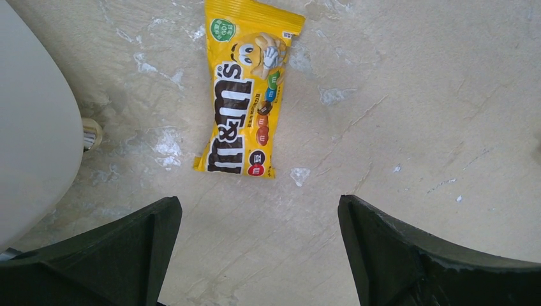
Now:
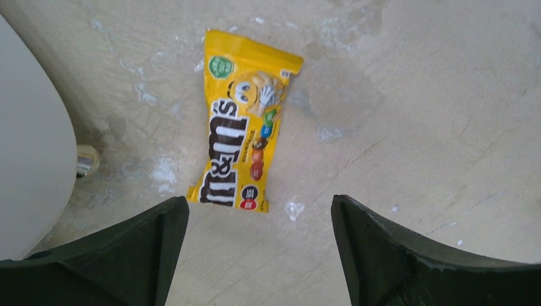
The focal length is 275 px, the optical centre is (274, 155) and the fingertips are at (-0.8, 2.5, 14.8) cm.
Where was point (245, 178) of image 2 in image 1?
[252, 143]
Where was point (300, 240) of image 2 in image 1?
[307, 206]
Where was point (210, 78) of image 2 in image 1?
[213, 41]
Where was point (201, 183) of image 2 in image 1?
[209, 151]
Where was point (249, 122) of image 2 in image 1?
[254, 84]
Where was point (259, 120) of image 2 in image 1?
[264, 83]
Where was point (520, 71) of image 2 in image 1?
[513, 25]
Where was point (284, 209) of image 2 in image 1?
[290, 175]
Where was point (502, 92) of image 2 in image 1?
[496, 47]
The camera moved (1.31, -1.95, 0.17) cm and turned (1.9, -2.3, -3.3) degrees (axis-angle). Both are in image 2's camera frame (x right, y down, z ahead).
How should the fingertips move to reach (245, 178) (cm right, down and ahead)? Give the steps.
Same point in image 1: (252, 143)
Lens distortion: small
With the camera's turn undone = (252, 143) rotated by (-1.9, 2.3, 3.3) degrees = (264, 151)
Shift in y = 151 - 178 = -27 px
Pixels from centre = 151 - 155 = -4 px
Depth = (focal length × move down - pixels from centre × move ahead) / shift = (275 × (-1.95) - (-4) × 0.17) / (-27) = (-536.25 - (-0.68)) / (-27) = -535.57 / (-27) = 19.8 cm
Right of the camera = (x - centre x) × depth / focal length = (245 - 274) × 19.8 / 275 = -2.1 cm
Down from the camera = (y - centre y) × depth / focal length = (178 - 155) × 19.8 / 275 = 1.7 cm
From the fingertips = (right, down, depth) - fingertips = (-2.1, 1.7, 19.8) - (-0.8, 2.5, 14.8) = (-1.3, -0.8, 5.0) cm
Is that point where the fingertips would close? no
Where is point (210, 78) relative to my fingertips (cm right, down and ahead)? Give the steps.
Same point in image 1: (213, 41)
Lens distortion: small
With the camera's turn undone = (213, 41) rotated by (-1.9, 2.3, 3.3) degrees = (231, 49)
Shift in y = 49 - 78 = -29 px
Pixels from centre = 49 - 155 = -106 px
Depth = (focal length × move down - pixels from centre × move ahead) / shift = (275 × (-1.95) - (-106) × 0.17) / (-29) = (-536.25 - (-18.02)) / (-29) = -518.23 / (-29) = 17.9 cm
Right of the camera = (x - centre x) × depth / focal length = (210 - 274) × 17.9 / 275 = -4.2 cm
Down from the camera = (y - centre y) × depth / focal length = (78 - 155) × 17.9 / 275 = -5.0 cm
From the fingertips = (right, down, depth) - fingertips = (-4.2, -5.0, 17.9) - (-0.8, 2.5, 14.8) = (-3.4, -7.5, 3.1) cm
Is that point where the fingertips would close? no
